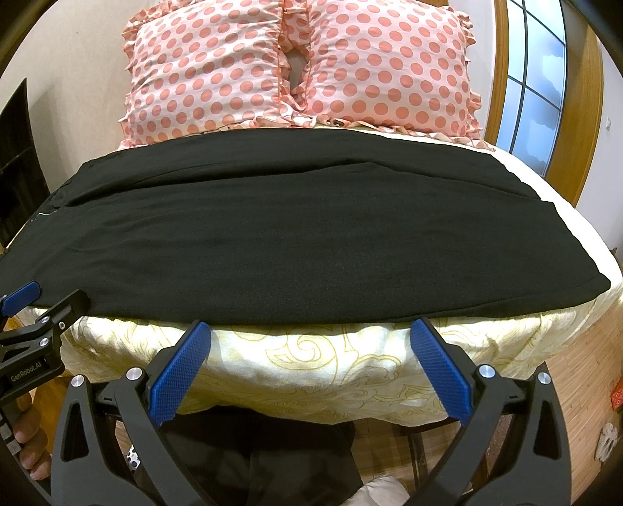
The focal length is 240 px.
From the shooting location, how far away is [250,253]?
14.8 centimetres

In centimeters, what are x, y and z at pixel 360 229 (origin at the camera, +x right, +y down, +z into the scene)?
(3.4, -1.8, 16.2)

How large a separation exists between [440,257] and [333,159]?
6.29 inches

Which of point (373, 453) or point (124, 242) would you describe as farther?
point (373, 453)

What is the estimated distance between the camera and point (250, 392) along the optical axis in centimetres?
10.8

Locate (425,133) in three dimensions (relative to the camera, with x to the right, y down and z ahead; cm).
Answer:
(24.1, -25.6, 42.2)

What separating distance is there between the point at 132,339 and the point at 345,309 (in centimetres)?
12.0

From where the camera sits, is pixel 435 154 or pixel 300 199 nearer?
pixel 300 199

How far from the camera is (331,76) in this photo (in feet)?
1.307

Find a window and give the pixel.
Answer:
[534,90]

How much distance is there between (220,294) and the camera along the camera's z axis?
120 mm

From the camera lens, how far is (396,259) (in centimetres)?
13.6

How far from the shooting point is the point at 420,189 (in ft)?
0.654

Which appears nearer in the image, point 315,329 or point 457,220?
point 315,329

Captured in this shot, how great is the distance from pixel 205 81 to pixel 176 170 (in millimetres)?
320

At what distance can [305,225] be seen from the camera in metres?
0.169

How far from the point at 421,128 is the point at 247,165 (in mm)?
390

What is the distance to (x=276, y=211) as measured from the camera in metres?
0.183

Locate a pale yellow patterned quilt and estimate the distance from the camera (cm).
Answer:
[312, 366], 10.1 cm
